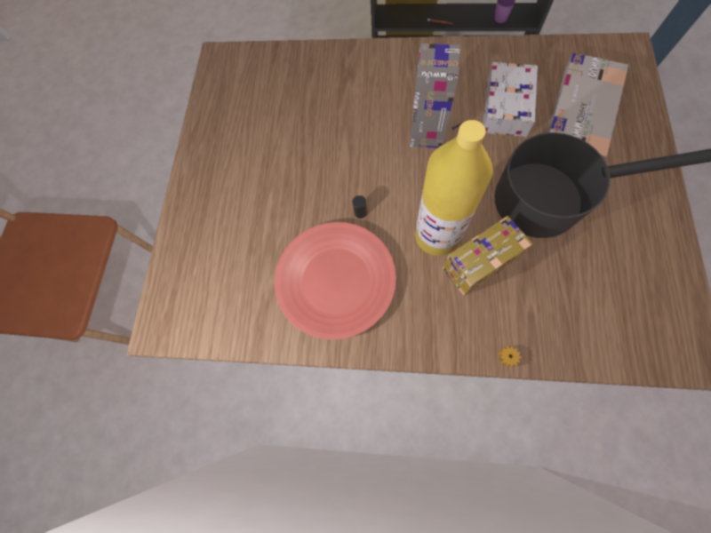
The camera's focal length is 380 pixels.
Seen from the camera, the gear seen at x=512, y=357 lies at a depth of 638 mm.
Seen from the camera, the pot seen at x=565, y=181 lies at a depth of 747 mm.
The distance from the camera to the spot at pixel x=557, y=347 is 654 mm.
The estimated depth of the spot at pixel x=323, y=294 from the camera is 712 mm.
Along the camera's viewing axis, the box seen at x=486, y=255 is 632 mm out.
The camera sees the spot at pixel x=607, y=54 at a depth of 840 mm.
